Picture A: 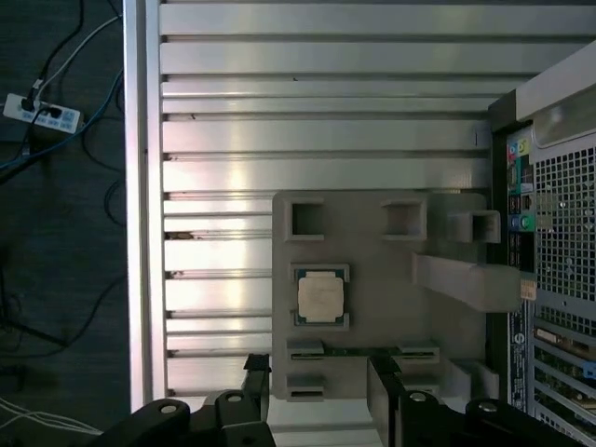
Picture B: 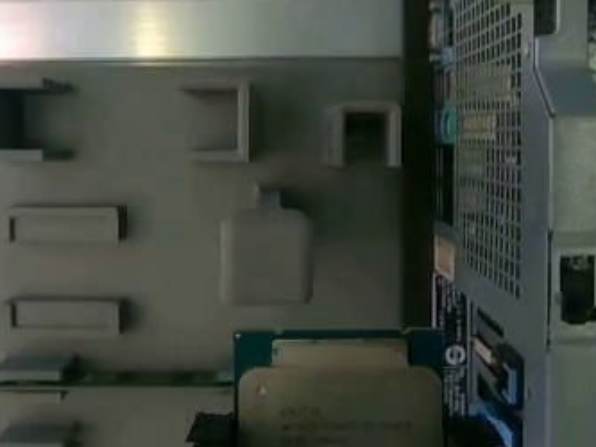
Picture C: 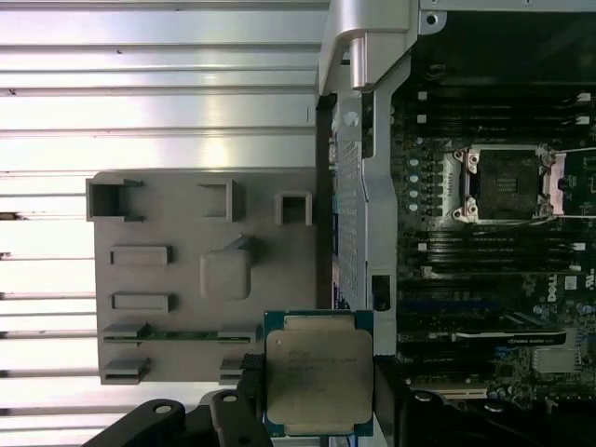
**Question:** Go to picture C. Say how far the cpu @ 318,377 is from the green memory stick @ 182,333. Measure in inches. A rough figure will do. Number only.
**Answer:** 10

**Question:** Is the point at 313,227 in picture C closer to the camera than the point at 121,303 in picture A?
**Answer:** Yes

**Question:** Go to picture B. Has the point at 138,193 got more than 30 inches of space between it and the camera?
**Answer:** No

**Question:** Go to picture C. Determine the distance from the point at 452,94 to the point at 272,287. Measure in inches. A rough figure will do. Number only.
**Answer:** 10

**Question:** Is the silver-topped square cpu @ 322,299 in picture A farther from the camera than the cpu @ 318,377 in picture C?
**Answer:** Yes

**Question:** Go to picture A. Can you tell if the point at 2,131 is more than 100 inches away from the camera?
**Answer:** No

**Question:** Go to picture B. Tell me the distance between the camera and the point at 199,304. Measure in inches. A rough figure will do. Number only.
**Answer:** 14

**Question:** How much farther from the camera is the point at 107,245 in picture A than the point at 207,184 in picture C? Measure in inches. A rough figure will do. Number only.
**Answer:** 34

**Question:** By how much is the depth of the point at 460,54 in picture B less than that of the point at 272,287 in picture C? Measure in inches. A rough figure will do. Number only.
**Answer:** 3

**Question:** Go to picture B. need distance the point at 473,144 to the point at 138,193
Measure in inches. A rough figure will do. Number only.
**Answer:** 7

